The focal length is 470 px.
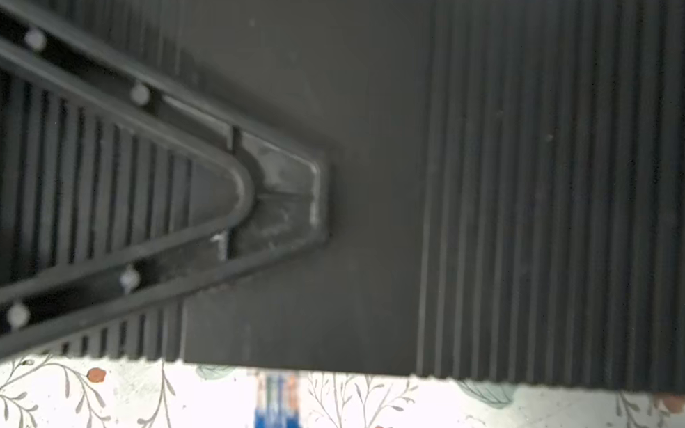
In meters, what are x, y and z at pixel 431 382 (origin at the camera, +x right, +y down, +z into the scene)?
(0.037, 0.069, 0.210)

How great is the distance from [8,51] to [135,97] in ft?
0.056

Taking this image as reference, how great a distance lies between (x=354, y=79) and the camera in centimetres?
7.9

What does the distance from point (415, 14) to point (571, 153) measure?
0.110ft

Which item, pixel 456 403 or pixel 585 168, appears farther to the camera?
pixel 456 403

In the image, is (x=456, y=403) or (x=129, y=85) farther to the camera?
(x=456, y=403)

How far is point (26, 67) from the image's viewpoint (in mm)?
60

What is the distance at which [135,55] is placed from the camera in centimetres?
7.3

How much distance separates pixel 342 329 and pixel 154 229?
0.110 ft

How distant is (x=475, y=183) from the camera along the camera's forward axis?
8.1cm

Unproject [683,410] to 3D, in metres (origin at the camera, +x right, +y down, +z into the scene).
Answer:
(0.128, 0.071, 0.197)

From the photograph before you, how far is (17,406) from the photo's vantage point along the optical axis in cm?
22.8

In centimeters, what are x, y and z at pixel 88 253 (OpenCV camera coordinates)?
(-4.0, 0.6, 6.9)

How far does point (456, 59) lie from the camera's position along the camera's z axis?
8.2 centimetres

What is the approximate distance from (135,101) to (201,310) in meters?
0.032

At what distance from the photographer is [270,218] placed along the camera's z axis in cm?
7.3

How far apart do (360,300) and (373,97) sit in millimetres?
31

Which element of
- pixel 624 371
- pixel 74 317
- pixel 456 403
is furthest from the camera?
pixel 456 403

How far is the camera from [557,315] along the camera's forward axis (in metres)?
0.080

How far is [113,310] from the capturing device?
6.4cm

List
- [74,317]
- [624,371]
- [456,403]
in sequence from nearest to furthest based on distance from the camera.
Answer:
[74,317]
[624,371]
[456,403]
